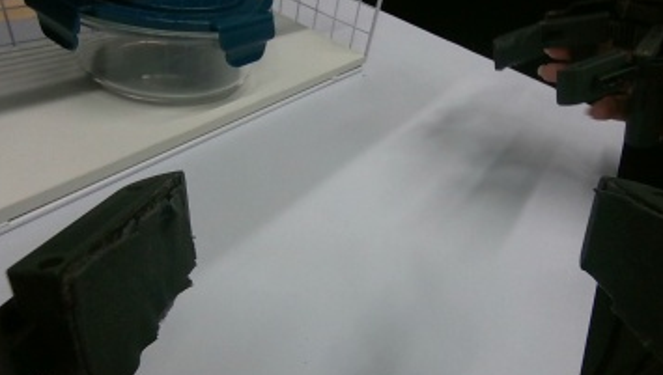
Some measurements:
What's the distance to the white base board at (x=66, y=138) from the camera position? It may not be in the frame, in which case answer "N/A".
=> 24.3 centimetres.
Point (x=540, y=45) is less than 16 centimetres from camera, true?
=> No.
Compute the depth of point (x=10, y=79) in camera coordinates.
=> 27.5 centimetres.
